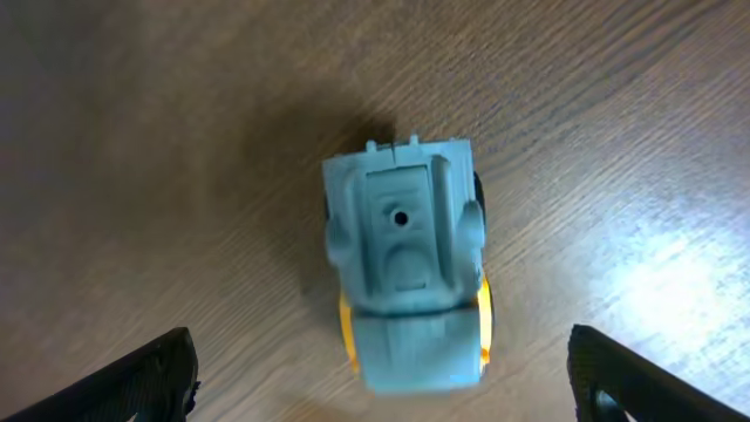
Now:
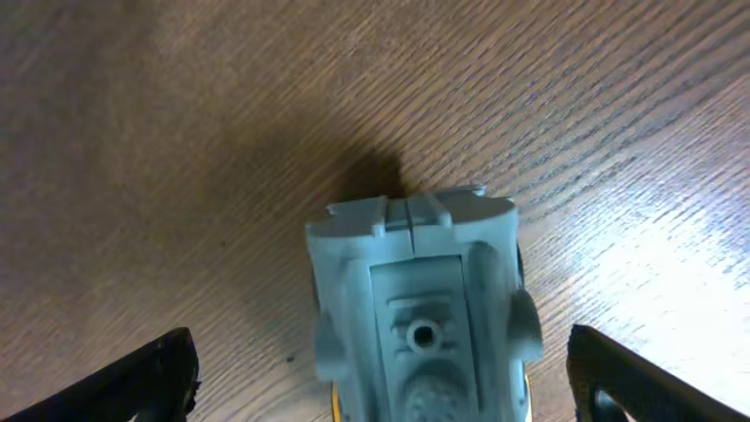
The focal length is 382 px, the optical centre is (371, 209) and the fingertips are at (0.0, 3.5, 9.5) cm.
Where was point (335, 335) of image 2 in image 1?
[342, 229]
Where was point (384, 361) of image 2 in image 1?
[375, 239]
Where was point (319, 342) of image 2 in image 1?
[331, 237]
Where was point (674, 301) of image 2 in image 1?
[615, 242]
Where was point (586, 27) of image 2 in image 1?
[537, 23]
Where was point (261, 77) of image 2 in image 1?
[286, 64]
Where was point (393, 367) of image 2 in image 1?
[381, 242]
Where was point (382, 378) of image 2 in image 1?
[374, 251]
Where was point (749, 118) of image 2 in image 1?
[666, 93]
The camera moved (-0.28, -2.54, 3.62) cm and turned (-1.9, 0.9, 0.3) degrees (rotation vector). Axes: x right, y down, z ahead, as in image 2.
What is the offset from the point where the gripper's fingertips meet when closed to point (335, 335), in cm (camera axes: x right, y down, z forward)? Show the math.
In image 1: (342, 229)
Lens distortion: small
Without the rotation = (342, 229) rotated by (1.9, -0.9, -0.3) degrees = (336, 217)
Shift in y = 217 - 335 = -118 px
Pixels from centre = 217 - 209 = 8 px
Depth = (focal length × move down - pixels from centre × move ahead) / shift = (382 × (-2.54) - 8 × 3.62) / (-118) = (-970.28 - 28.96) / (-118) = -999.24 / (-118) = 8.5 cm
Right of the camera = (x - centre x) × depth / focal length = (335 - 371) × 8.5 / 382 = -0.8 cm
Down from the camera = (y - centre y) × depth / focal length = (335 - 209) × 8.5 / 382 = 2.8 cm
From the fingertips = (right, down, depth) - fingertips = (-0.8, 2.8, 8.5) - (0.0, 3.5, 9.5) = (-0.8, -0.7, -1.0) cm
Between the fingers? maybe
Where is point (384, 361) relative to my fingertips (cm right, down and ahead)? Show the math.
In image 1: (375, 239)
Lens distortion: small
Without the rotation = (375, 239) rotated by (1.9, -0.9, -0.3) degrees = (369, 226)
Shift in y = 226 - 361 = -135 px
Pixels from centre = 226 - 209 = 17 px
Depth = (focal length × move down - pixels from centre × move ahead) / shift = (382 × (-2.54) - 17 × 3.62) / (-135) = (-970.28 - 61.54) / (-135) = -1031.82 / (-135) = 7.6 cm
Right of the camera = (x - centre x) × depth / focal length = (384 - 371) × 7.6 / 382 = 0.3 cm
Down from the camera = (y - centre y) × depth / focal length = (361 - 209) × 7.6 / 382 = 3.0 cm
From the fingertips = (right, down, depth) - fingertips = (0.3, 3.0, 7.6) - (0.0, 3.5, 9.5) = (0.3, -0.5, -1.9) cm
Between the fingers? maybe
